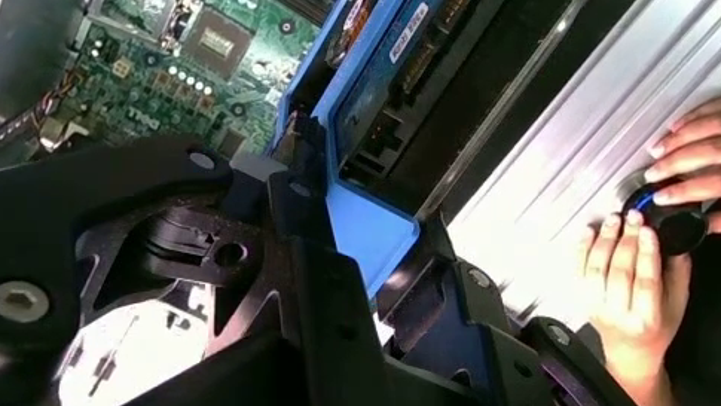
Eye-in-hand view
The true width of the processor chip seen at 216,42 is 4.0 cm.
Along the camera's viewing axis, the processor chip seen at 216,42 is 43.4 cm out.
